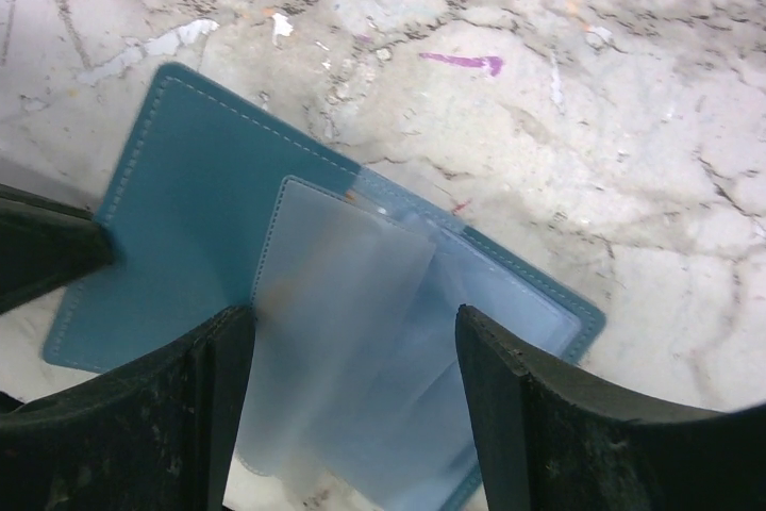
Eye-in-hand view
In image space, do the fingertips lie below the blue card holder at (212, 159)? Yes.
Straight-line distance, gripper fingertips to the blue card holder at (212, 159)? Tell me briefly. Estimated at 64 millimeters.
